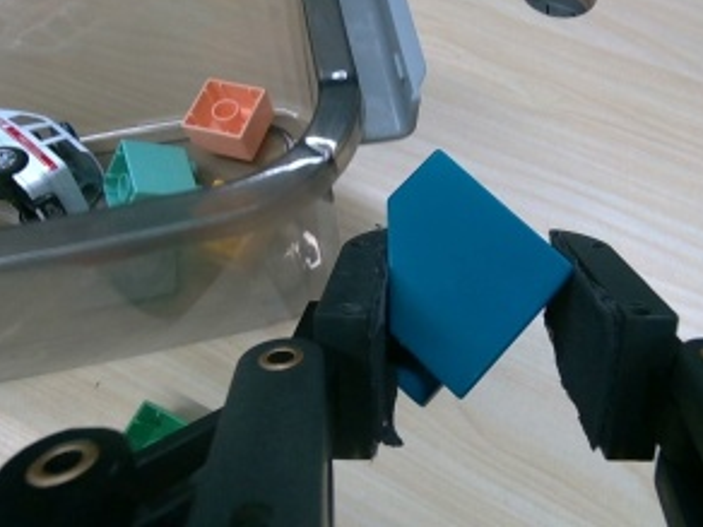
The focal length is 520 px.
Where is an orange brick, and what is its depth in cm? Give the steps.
Pixel: (227, 116)
Endpoints: (189, 108), (268, 128)
Apparent span = √((268 - 189)² + (128 - 108)²) = 81 px
Actual span ≈ 3.8 cm
Distance = focal length · actual span / apparent span = 520 · 3.8 / 81 = 24.4 cm
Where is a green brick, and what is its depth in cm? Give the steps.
Pixel: (150, 174)
Endpoints: (105, 175), (193, 162)
Apparent span = √((193 - 105)² + (175 - 162)²) = 89 px
Actual span ≈ 4.2 cm
Distance = focal length · actual span / apparent span = 520 · 4.2 / 89 = 24.5 cm
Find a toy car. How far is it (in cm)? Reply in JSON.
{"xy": [15, 157], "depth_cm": 22.0}
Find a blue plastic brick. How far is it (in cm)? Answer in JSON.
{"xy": [468, 268], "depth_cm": 8.9}
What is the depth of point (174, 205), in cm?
11.7
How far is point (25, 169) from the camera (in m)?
0.219
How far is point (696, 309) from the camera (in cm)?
24.5
